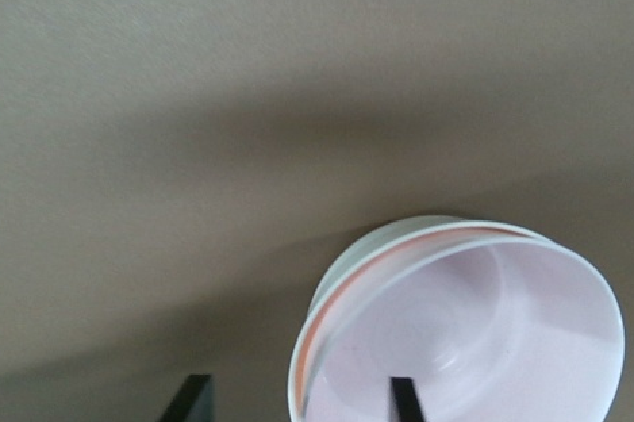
- end effector advance needed to reach the pink bowl located at (477, 376): 5 centimetres
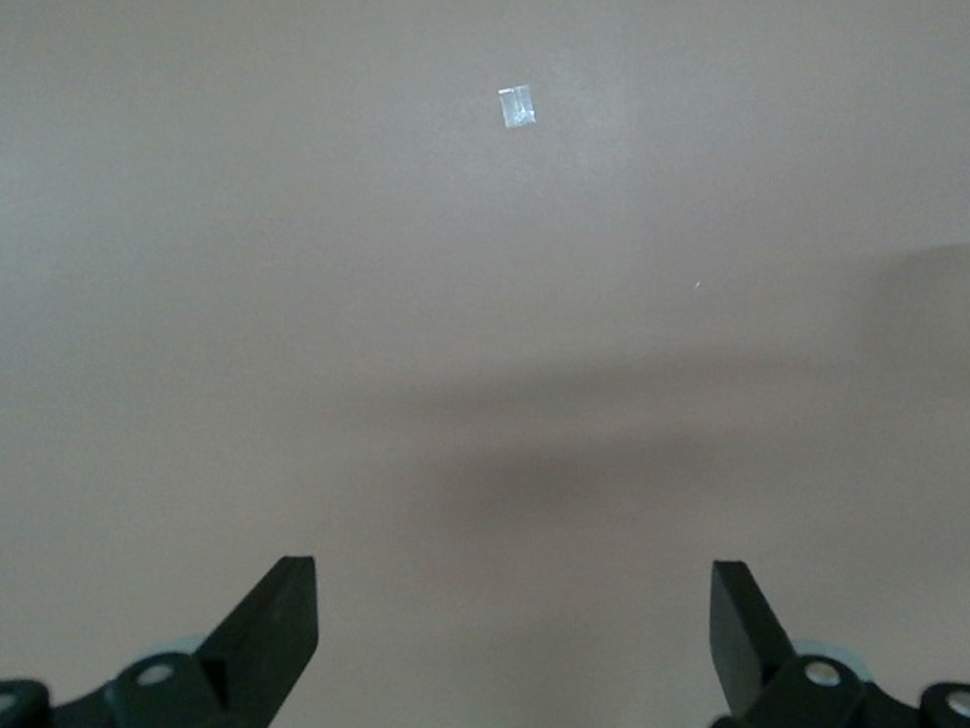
- end effector advance needed to reach the small pale scrap located at (514, 109): 39 centimetres
